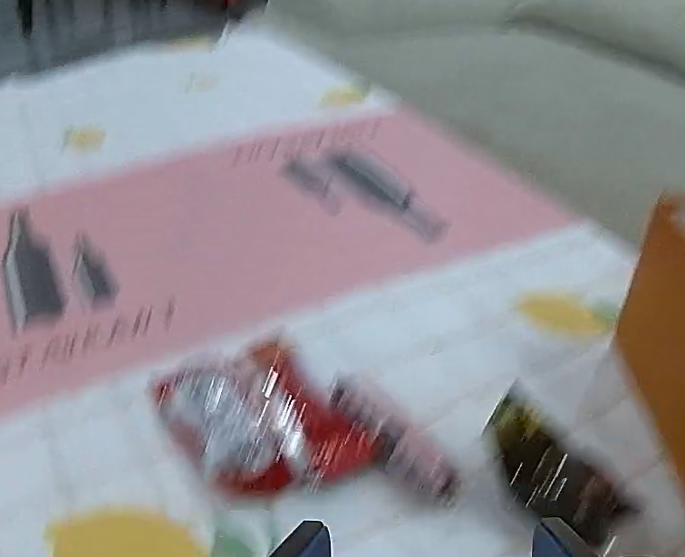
the surface at (38, 350) camera distance: 412 mm
sensor-to-surface at (679, 484) distance: 323 mm
lens-to-surface at (594, 39) distance: 968 mm
spatial distance the surface at (38, 350) to the surface at (427, 398): 253 mm
the surface at (532, 136) distance from lens: 694 mm
